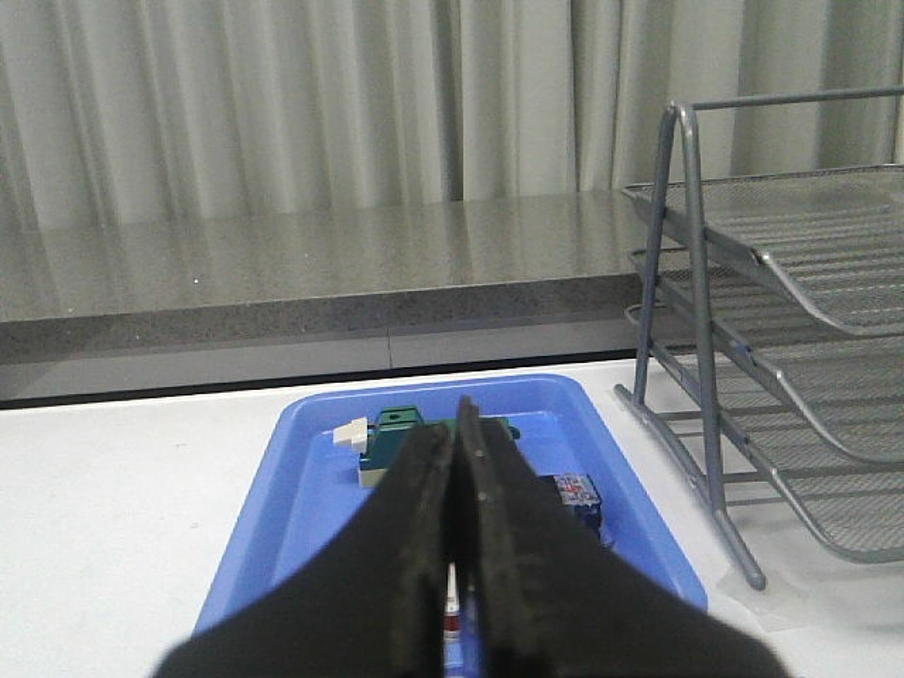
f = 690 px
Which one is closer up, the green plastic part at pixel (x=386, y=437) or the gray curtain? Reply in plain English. The green plastic part is nearer.
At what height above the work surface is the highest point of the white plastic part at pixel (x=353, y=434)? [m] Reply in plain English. It reaches 0.04 meters.
